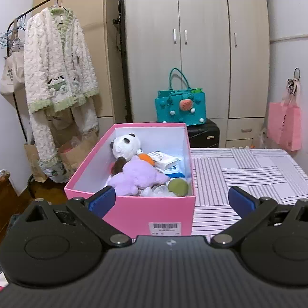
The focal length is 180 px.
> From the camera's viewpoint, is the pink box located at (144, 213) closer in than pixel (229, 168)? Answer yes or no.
Yes
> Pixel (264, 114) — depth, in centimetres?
It's about 119.8 centimetres away.
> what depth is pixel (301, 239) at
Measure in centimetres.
I'd say 4.2 centimetres.
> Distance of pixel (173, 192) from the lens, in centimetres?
Looks like 35.8 centimetres.
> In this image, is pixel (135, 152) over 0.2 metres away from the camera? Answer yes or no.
Yes
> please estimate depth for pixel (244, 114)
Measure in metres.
Approximately 1.205 metres.
